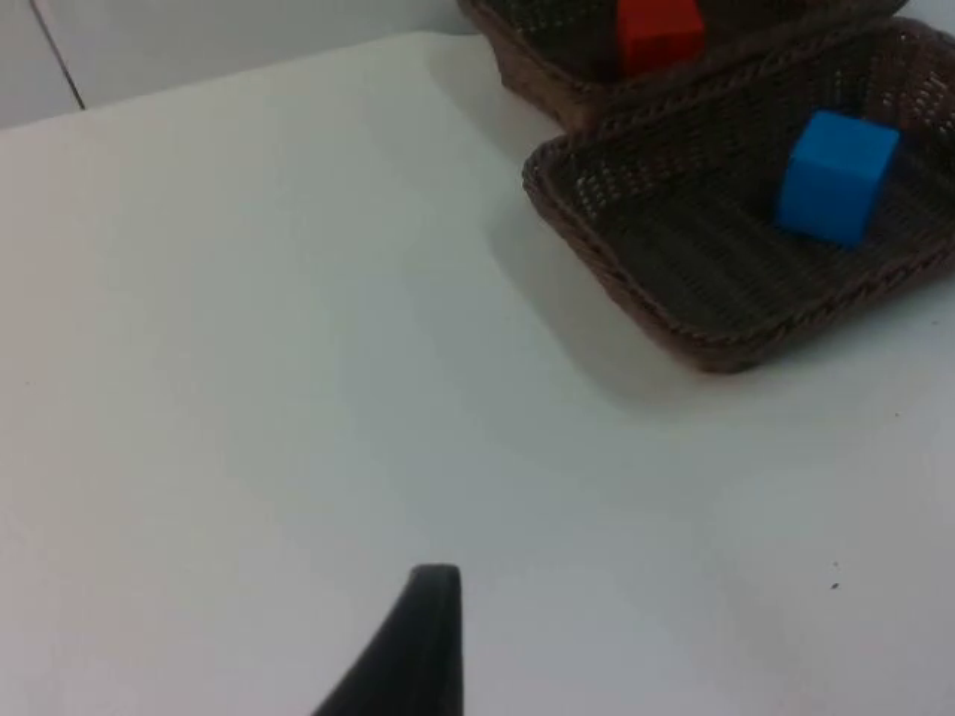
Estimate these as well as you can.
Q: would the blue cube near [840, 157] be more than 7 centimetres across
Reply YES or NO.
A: NO
